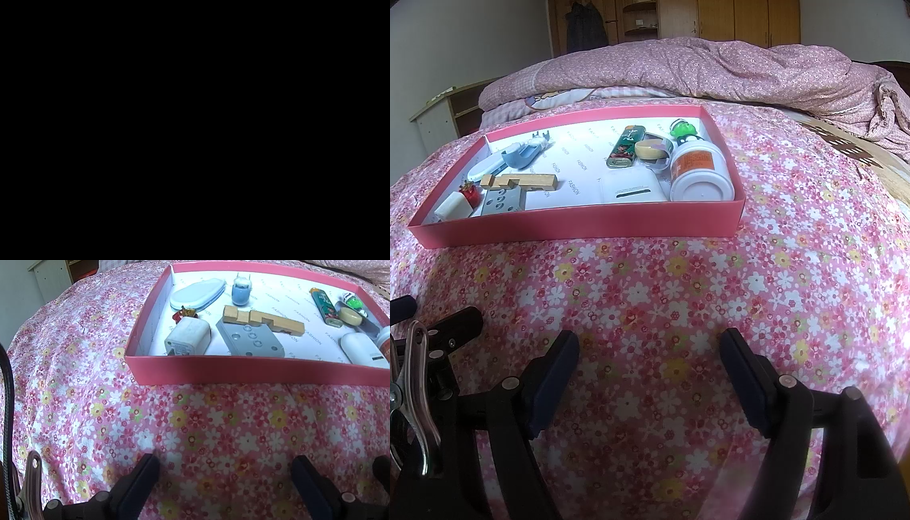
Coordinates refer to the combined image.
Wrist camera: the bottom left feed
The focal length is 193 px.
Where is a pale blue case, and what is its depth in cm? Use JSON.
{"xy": [198, 292], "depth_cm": 17.8}
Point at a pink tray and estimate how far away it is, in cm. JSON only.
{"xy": [263, 375], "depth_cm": 13.2}
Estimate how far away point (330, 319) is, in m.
0.178
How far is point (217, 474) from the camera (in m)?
0.111
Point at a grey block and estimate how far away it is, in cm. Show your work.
Location: (250, 340)
Edge pixels: (220, 334), (282, 344)
Apparent span = √((282 - 220)² + (344 - 334)²) = 63 px
Real span ≈ 5.4 cm
Distance from the camera = focal length · real span / apparent span = 193 · 5.4 / 63 = 16.5 cm
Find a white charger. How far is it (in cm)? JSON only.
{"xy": [187, 340], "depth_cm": 12.6}
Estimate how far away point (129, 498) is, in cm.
7.2
